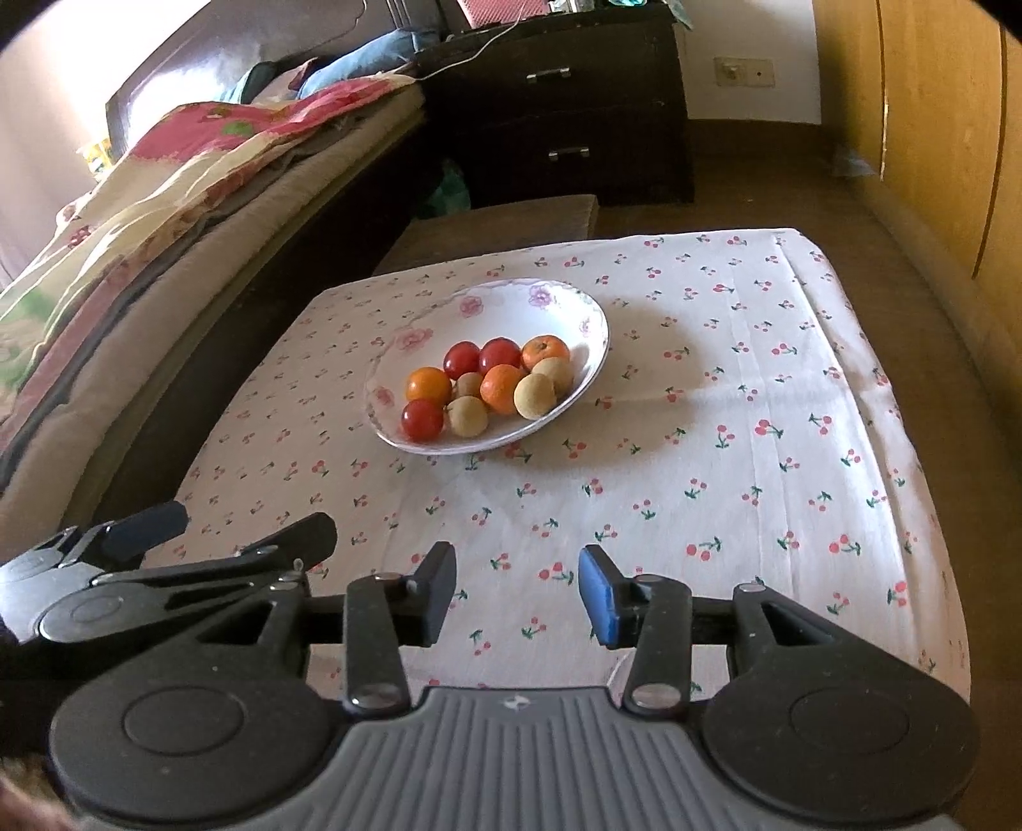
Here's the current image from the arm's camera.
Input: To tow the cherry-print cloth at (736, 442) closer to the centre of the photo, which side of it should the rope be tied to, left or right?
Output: left
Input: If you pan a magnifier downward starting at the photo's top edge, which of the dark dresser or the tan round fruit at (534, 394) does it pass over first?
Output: the dark dresser
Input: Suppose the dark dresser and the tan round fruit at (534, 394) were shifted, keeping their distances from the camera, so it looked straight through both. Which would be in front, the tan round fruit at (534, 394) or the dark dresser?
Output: the tan round fruit
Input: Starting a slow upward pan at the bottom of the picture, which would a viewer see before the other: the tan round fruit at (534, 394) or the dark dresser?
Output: the tan round fruit
